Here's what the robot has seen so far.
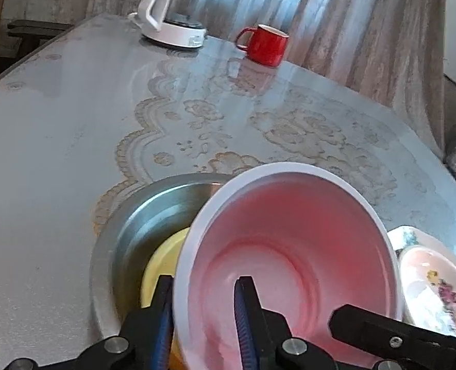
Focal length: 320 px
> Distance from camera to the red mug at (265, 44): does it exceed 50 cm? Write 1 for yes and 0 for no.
1
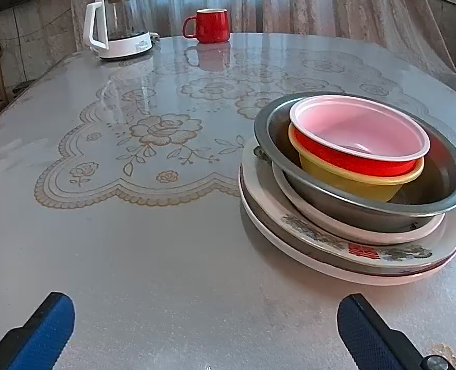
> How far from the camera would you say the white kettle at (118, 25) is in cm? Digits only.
64
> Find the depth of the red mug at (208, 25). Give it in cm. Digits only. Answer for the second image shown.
74
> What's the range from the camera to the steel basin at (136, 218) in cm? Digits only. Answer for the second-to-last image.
17
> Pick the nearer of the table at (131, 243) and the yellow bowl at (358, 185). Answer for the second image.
yellow bowl
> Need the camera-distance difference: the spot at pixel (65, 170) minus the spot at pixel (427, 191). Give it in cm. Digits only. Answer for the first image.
-28
